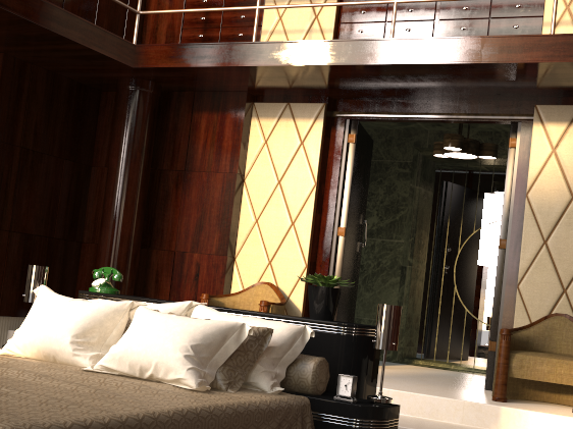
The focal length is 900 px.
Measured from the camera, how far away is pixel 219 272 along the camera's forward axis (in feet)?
21.6

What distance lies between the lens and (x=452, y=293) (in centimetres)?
783

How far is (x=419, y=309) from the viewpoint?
26.1ft

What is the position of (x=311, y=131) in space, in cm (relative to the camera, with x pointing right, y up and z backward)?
(18, 59, -651)

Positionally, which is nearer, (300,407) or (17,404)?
(17,404)

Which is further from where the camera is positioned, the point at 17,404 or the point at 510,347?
the point at 510,347

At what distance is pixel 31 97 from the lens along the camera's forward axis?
6639 millimetres

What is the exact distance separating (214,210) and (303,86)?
114cm

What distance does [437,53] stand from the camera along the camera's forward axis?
5338mm

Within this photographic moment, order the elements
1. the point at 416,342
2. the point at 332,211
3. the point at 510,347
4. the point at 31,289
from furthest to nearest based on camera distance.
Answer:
the point at 416,342
the point at 332,211
the point at 510,347
the point at 31,289

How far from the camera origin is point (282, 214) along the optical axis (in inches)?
257

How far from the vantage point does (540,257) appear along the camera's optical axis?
5625mm

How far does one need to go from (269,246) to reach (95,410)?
13.4ft

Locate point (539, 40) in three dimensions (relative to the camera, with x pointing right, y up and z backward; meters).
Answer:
(1.43, 0.98, -5.06)

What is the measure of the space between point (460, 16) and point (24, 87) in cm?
312

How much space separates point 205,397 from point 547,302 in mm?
3166

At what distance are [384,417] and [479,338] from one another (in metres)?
4.39

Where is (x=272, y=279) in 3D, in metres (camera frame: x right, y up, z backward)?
(-0.10, -0.47, -6.49)

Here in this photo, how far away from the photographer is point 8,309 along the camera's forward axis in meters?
6.56

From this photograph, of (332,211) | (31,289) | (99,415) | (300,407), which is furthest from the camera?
(332,211)

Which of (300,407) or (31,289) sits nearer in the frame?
(300,407)

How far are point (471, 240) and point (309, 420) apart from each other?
15.3 ft

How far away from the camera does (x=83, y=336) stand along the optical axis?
138 inches
